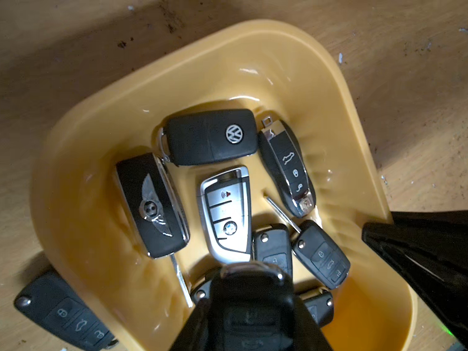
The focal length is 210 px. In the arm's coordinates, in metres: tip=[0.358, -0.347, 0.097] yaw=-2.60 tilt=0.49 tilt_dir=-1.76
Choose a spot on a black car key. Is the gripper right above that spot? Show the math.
Black car key: at (208, 137)
Spot straight below the gripper: (245, 306)
Gap right in the image ≈ -0.005 m
Gap up in the image ≈ 0.078 m
Image right, in the arm's axes = (cos(yaw), sin(yaw)) = (cos(-2.60), sin(-2.60)) = (-0.857, -0.516)
Image up, in the arm's axes = (-sin(yaw), cos(yaw)) = (0.516, -0.857)
Move = gap right × image right + gap up × image up = -0.005 × (-0.857, -0.516) + 0.078 × (0.516, -0.857) = (0.045, -0.064) m
Goal = tip + move = (0.358, -0.347) + (0.045, -0.064) = (0.403, -0.411) m
Distance to move = √(0.045² + (-0.064)²) = 0.078 m
Lined up (within 0.02 m)? 0.078 ≥ 0.02, so no
